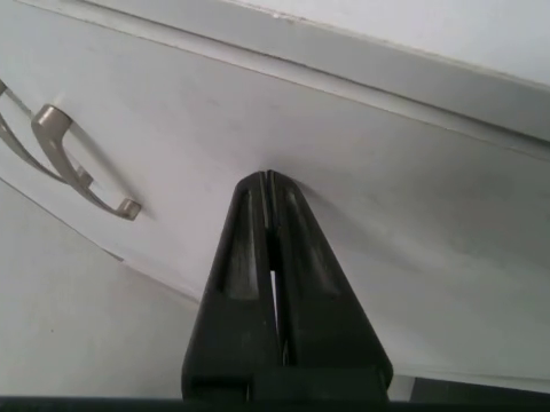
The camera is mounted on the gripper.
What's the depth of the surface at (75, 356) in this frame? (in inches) 35.6 in
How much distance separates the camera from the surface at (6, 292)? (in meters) 0.978 m
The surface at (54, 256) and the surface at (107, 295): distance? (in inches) 8.4 in
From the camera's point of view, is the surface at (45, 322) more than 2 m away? no
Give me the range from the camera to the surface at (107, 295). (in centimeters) 98.1 cm
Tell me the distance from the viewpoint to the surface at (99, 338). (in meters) 0.929 m
